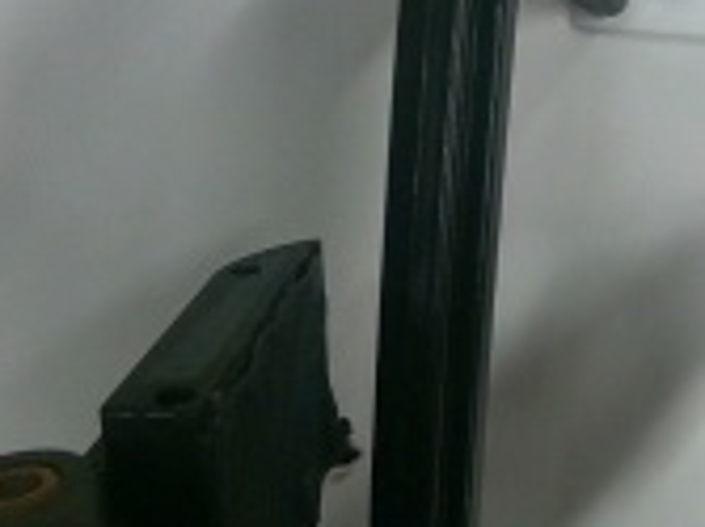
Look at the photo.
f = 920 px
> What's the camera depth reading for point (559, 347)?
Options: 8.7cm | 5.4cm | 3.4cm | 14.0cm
14.0cm
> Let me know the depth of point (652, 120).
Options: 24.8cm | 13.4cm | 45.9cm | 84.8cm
13.4cm
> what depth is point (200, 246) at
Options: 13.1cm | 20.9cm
13.1cm
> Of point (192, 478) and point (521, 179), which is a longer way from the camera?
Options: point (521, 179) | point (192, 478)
point (521, 179)
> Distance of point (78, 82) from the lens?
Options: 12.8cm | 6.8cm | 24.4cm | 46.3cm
12.8cm
